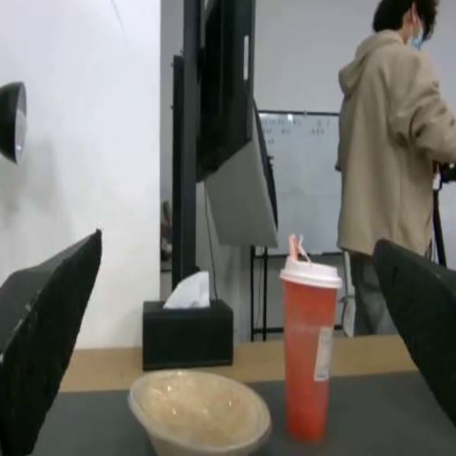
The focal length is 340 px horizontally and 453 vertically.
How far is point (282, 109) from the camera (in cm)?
290.7
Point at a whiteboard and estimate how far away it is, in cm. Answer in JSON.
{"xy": [303, 140], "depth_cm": 286.3}
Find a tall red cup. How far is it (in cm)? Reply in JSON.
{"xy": [312, 284], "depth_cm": 47.6}
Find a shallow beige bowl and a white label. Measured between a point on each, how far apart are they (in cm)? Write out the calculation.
Shallow beige bowl: pixel (203, 420), depth ≈ 49.2 cm
White label: pixel (324, 351), depth ≈ 49.3 cm
Gap across the image ≈ 18.9 cm
Depth gap = 49.3 - 49.2 = 0.1 cm
Distance = sqrt(gap across the image^2 + depth gap^2) = sqrt(18.9^2 + 0.1^2) = 18.9 cm
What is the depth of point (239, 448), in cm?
35.7
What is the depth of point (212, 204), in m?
2.10
